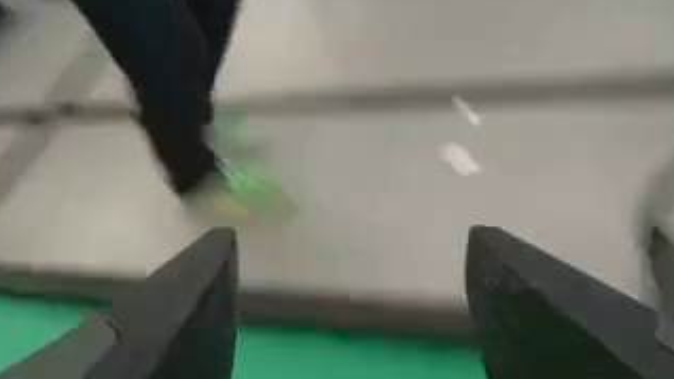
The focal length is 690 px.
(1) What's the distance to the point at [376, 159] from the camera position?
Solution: 1.65 m
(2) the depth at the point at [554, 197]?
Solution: 1.44 m
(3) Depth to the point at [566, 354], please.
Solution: 0.08 m
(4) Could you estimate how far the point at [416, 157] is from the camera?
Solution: 1.62 m
